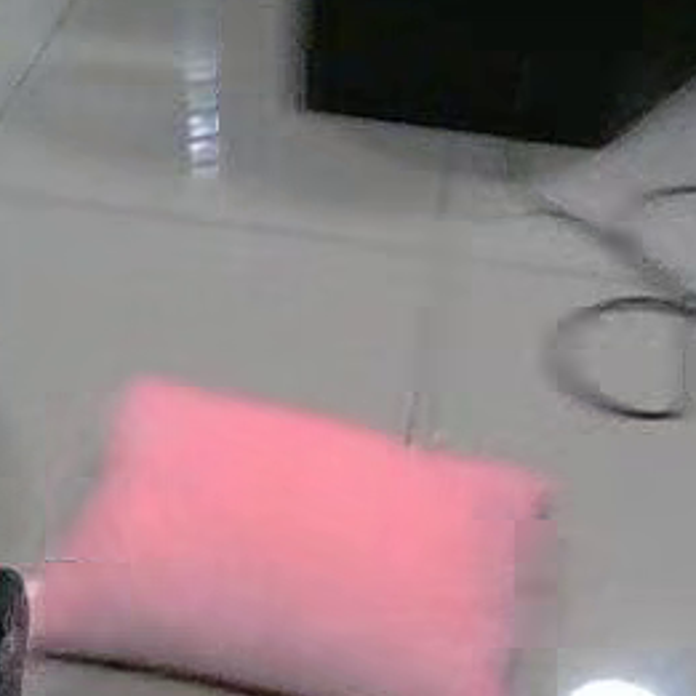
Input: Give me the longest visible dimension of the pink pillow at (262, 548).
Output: 0.331 meters
